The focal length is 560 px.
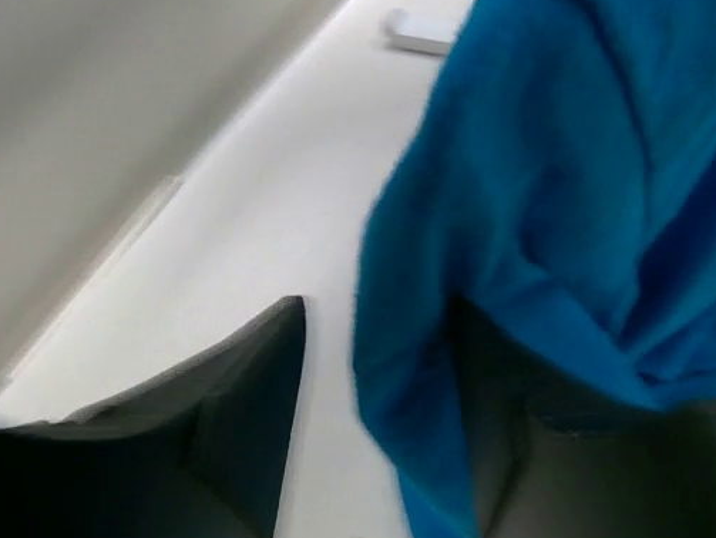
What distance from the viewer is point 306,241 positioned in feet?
1.597

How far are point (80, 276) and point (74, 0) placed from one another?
0.791 ft

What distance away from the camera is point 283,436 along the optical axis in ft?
0.410

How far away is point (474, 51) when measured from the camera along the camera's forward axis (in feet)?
0.343

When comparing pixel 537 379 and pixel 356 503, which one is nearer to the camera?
pixel 537 379

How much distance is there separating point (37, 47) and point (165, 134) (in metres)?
0.149

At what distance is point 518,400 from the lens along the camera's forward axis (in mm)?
79

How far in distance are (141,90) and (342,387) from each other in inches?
13.79

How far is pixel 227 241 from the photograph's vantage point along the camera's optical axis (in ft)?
1.670

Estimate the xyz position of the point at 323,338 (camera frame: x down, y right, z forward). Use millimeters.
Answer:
(53, -26, 434)

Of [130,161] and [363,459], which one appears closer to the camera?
[363,459]

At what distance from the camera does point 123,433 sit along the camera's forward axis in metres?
0.064

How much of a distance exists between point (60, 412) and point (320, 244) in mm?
245

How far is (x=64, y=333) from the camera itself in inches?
19.70

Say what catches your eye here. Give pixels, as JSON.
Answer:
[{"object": "t-shirt", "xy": [621, 155]}]

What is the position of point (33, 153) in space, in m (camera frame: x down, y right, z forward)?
(-0.098, -0.272, 0.481)

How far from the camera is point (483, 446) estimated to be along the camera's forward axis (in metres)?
0.096

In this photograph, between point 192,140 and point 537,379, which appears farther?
point 192,140
